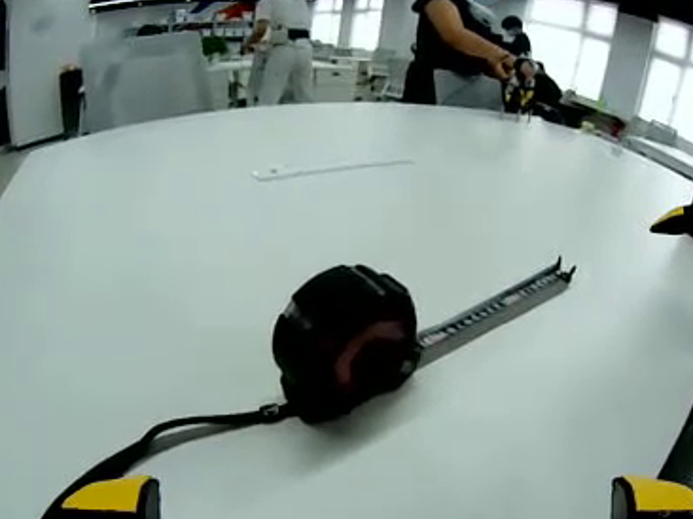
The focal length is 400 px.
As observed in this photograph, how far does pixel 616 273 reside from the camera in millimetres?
428

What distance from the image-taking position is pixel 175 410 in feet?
0.74

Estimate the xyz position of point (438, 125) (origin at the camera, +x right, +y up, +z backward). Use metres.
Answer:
(0.250, 0.385, -1.074)

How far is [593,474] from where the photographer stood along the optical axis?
0.627 ft

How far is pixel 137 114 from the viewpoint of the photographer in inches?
41.25

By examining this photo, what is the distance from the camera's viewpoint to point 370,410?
240 mm

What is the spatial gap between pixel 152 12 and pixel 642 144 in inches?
280.76

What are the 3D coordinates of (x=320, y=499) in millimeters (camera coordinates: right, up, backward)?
(-17, -125, -184)

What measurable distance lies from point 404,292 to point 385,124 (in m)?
0.88

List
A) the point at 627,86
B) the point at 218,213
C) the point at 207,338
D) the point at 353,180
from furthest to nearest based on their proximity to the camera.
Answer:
the point at 627,86 > the point at 353,180 > the point at 218,213 > the point at 207,338

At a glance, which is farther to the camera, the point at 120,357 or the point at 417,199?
the point at 417,199

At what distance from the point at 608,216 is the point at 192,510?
743 mm

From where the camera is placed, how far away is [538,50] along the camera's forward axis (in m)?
5.33

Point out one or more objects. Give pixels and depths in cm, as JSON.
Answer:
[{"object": "tape measure", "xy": [349, 336], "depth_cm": 19.7}]

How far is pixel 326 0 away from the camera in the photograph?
20.518ft

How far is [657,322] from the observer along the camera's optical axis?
0.34m

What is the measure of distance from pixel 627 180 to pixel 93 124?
1553 millimetres

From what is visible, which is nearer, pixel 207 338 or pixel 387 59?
pixel 207 338
